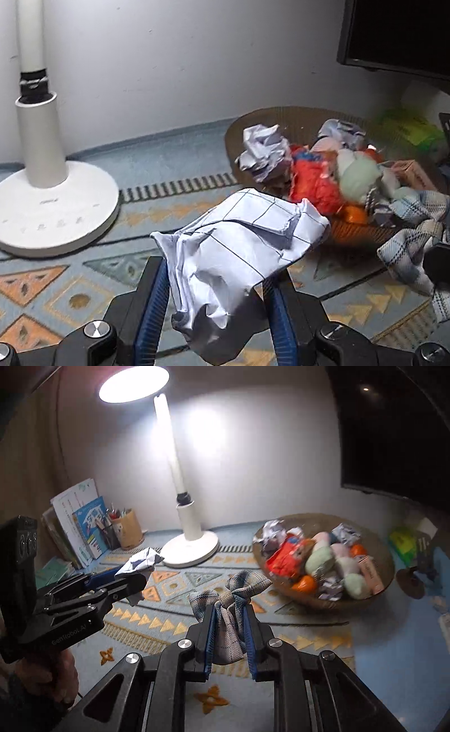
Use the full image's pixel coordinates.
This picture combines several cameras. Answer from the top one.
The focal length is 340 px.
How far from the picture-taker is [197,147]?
480 mm

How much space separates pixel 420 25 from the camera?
1.343 feet

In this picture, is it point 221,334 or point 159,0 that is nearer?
point 221,334

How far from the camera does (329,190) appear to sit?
0.975ft

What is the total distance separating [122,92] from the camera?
1.347ft

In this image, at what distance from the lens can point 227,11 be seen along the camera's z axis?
0.41 meters

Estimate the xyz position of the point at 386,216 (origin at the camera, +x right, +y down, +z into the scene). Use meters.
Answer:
(0.160, 0.034, 0.307)

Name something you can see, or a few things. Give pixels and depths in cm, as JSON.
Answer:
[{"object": "white desk lamp", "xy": [52, 208], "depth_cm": 31.9}]

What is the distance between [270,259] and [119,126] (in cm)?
37.5

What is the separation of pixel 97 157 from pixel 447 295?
420 millimetres

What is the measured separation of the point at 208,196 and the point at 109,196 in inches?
4.58

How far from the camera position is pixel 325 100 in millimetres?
557

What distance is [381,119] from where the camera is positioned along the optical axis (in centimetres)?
63.4

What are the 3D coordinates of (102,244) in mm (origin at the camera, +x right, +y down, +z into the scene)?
(-119, 60, 311)

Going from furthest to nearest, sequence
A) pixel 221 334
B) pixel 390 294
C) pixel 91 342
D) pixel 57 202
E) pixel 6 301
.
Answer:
pixel 57 202
pixel 390 294
pixel 6 301
pixel 221 334
pixel 91 342

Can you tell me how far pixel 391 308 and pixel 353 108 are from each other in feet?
1.38

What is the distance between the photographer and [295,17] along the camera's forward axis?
45.3cm

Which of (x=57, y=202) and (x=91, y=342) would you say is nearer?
(x=91, y=342)
